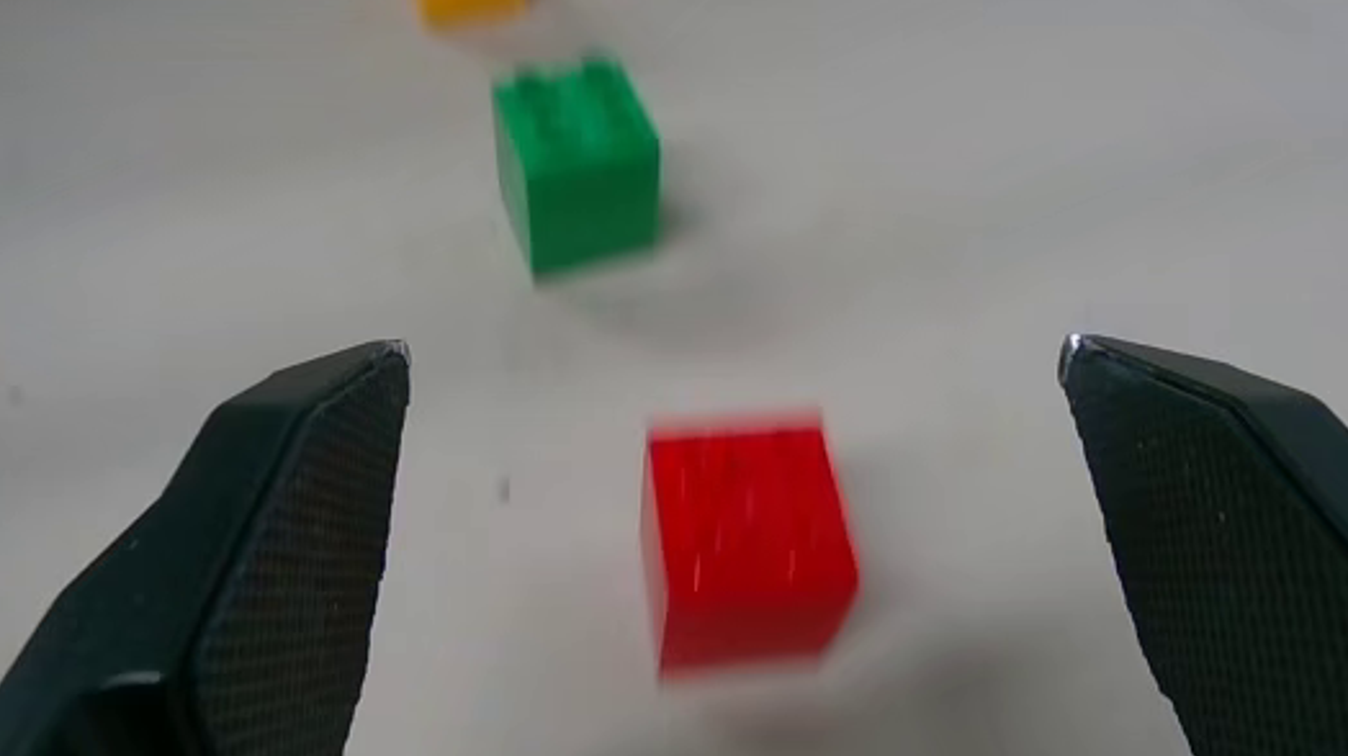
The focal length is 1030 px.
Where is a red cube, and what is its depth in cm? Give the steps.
Pixel: (744, 538)
Opposite edges: (730, 422), (764, 661)
Size in the image = √((764 - 730)² + (661 - 422)²) = 241 px
Physical size ≈ 4.1 cm
Depth = focal length × physical size / size in the image = 1030 × 4.1 / 241 = 17.5 cm
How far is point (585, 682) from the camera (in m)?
0.170
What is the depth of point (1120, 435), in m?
0.091
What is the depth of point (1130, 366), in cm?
8.9
